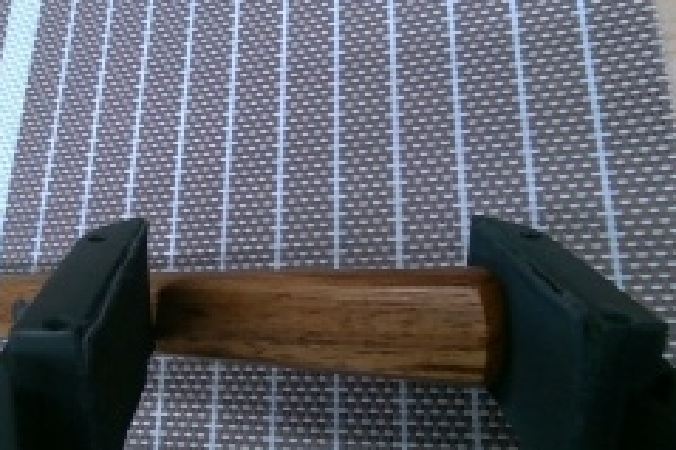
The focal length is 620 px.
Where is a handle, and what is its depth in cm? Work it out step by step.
Location: (386, 324)
Edges: (156, 326), (502, 326)
Size in the image = 502 - 156 = 346 px
Real size ≈ 5.2 cm
Distance from the camera = focal length × real size / size in the image = 620 × 5.2 / 346 = 9.3 cm
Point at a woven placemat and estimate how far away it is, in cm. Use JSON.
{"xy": [346, 66], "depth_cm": 14.1}
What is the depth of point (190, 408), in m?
0.129
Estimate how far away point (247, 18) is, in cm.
15.4
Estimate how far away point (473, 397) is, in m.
0.112
